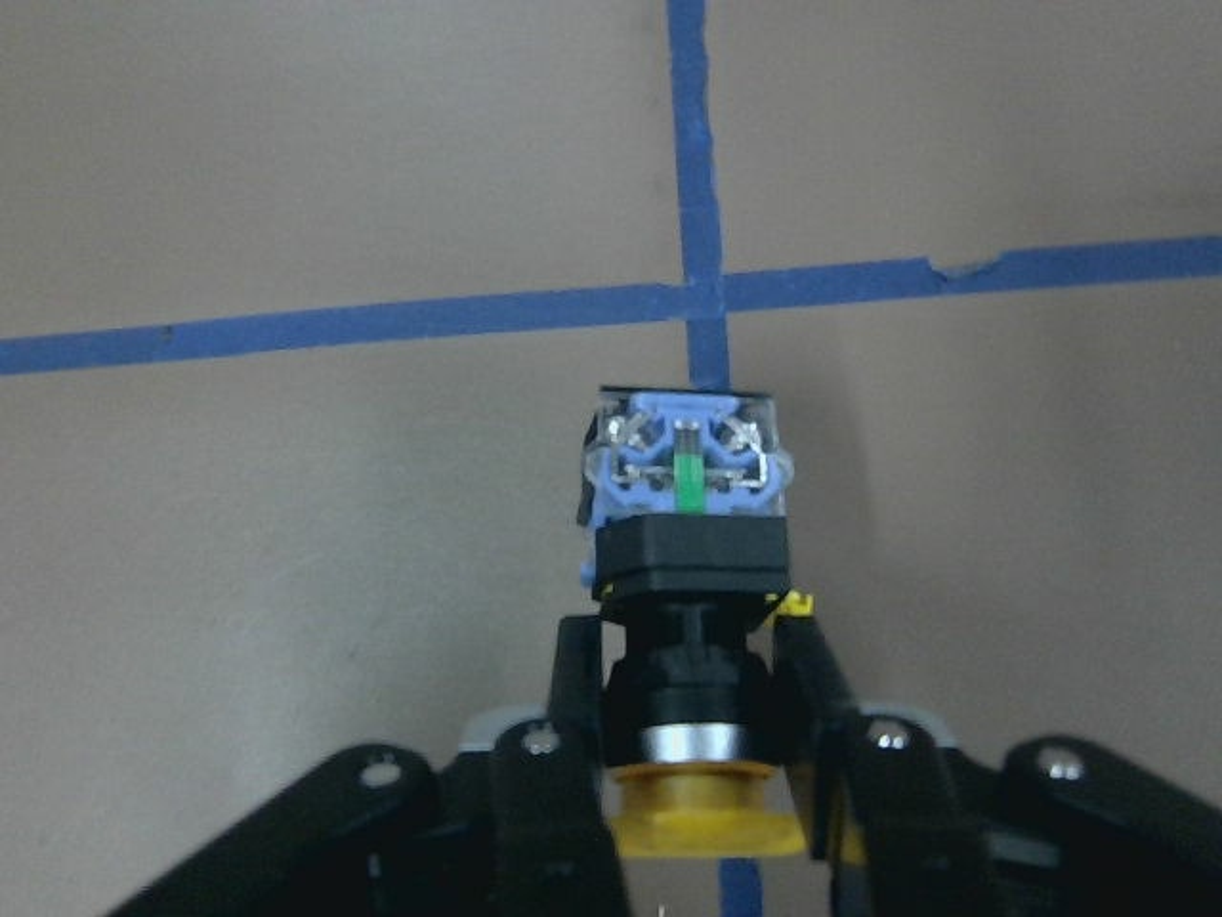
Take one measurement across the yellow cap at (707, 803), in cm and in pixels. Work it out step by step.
Physical span ≈ 1.3 cm
Edges: (707, 763), (707, 856)
Apparent span = 856 − 763 = 93 px
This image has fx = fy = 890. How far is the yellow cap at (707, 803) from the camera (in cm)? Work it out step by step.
Distance from the camera = focal length × physical span ÷ apparent span = 890 × 1.3 ÷ 93 = 12.4 cm
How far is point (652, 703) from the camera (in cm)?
13.8
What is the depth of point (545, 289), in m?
0.211
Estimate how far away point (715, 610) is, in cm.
14.8
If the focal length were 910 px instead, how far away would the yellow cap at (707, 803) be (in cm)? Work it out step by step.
Distance from the camera = focal length × physical span ÷ apparent span = 910 × 1.3 ÷ 93 = 12.7 cm
